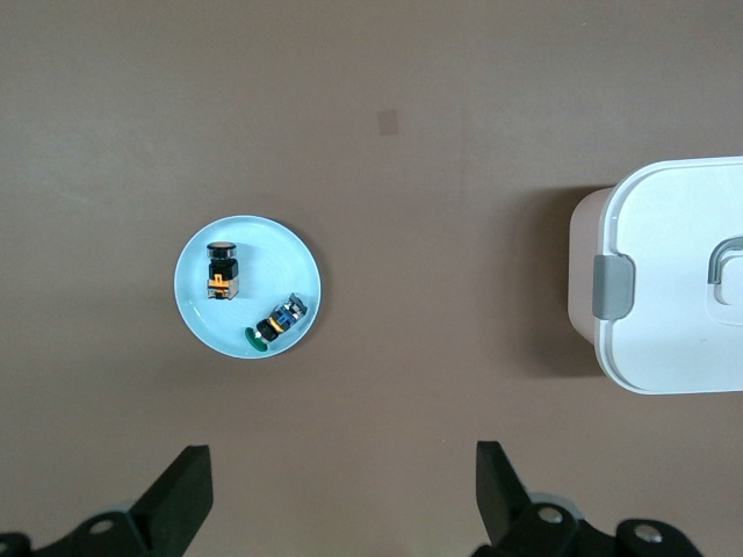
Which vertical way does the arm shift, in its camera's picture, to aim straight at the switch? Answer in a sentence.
Go up.
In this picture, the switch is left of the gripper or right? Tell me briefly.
Left!
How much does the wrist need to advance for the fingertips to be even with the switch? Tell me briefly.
Still 15.4 inches.
